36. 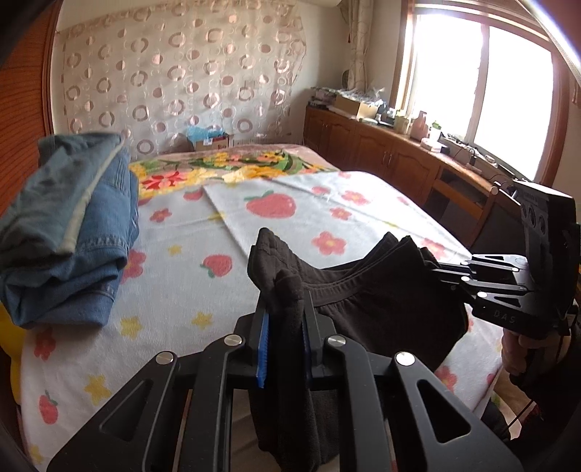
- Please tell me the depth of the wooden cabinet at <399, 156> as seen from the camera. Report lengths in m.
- Approximately 1.285 metres
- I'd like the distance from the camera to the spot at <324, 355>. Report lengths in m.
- Approximately 0.071 metres
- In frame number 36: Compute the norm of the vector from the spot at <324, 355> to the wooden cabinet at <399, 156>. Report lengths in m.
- Approximately 1.565 metres
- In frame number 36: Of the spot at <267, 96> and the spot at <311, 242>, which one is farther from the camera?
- The spot at <267, 96>
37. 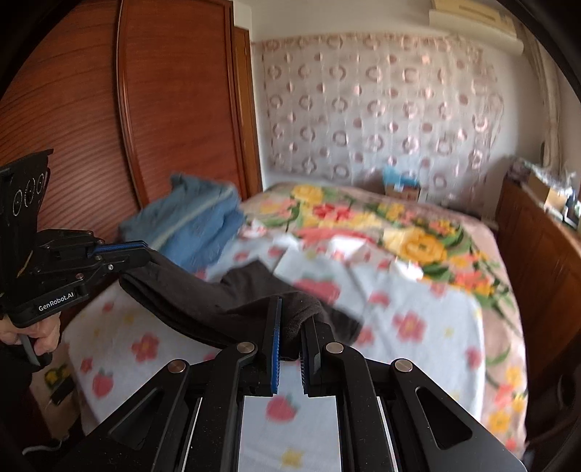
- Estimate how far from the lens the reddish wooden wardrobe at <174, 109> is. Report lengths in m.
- Approximately 0.767 metres
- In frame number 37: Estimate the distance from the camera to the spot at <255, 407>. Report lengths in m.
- Approximately 0.214 metres
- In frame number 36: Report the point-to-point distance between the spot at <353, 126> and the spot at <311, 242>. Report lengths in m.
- Approximately 1.661 metres
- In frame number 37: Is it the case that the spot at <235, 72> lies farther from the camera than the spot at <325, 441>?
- Yes
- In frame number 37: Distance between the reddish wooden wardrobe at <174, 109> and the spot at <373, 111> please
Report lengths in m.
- Approximately 1.558 metres
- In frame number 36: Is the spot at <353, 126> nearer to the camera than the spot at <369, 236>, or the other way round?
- The spot at <369, 236>
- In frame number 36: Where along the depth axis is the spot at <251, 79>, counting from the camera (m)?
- Approximately 1.539 metres
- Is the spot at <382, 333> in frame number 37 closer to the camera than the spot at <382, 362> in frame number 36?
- No
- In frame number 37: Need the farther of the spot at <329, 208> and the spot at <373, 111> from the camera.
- The spot at <373, 111>
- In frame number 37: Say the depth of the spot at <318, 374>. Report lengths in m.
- Approximately 0.071 metres
